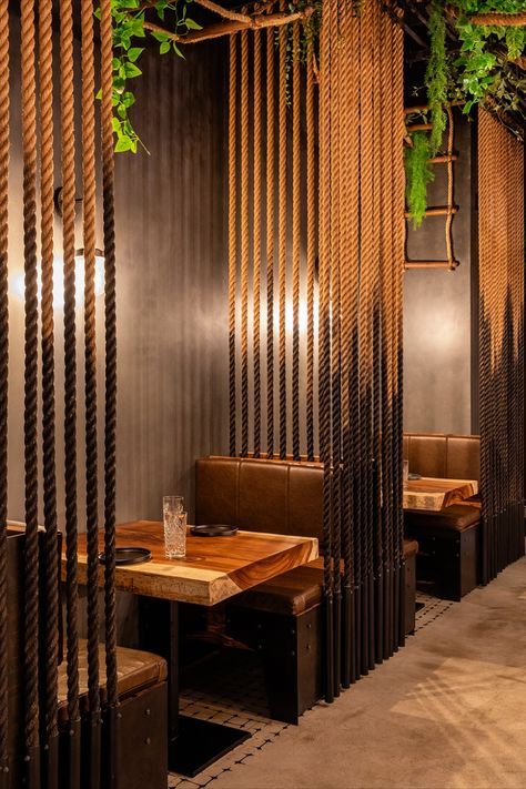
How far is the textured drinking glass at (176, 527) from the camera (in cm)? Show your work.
Endpoints: (174, 495), (174, 559)
Physical span ≈ 22.3 cm
Apparent span = 559 - 495 = 64 px
Focal length ≈ 810 px
Distance from the camera = focal length × physical span / apparent span = 810 × 22.3 / 64 = 282.2 cm
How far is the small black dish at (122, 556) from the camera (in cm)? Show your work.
Endpoints: (98, 557), (151, 555)
Physical span ≈ 18.0 cm
Apparent span = √((151 - 98)² + (557 - 555)²) = 53 px
Distance from the camera = focal length × physical span / apparent span = 810 × 18.0 / 53 = 275.1 cm
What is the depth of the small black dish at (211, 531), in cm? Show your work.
Endpoints: (190, 530), (237, 530)
Physical span ≈ 18.5 cm
Apparent span = 237 - 190 = 47 px
Distance from the camera = focal length × physical span / apparent span = 810 × 18.5 / 47 = 318.8 cm
